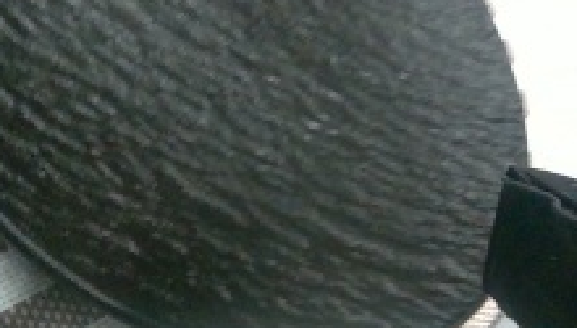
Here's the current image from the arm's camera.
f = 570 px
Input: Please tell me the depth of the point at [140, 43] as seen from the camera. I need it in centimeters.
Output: approx. 14.4 cm
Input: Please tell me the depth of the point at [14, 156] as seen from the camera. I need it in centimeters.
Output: approx. 10.3 cm
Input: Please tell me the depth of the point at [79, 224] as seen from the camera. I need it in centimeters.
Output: approx. 10.5 cm
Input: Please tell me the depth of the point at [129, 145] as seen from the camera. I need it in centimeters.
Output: approx. 12.8 cm
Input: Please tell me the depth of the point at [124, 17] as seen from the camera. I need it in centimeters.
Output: approx. 14.4 cm
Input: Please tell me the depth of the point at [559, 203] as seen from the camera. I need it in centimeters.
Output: approx. 8.7 cm
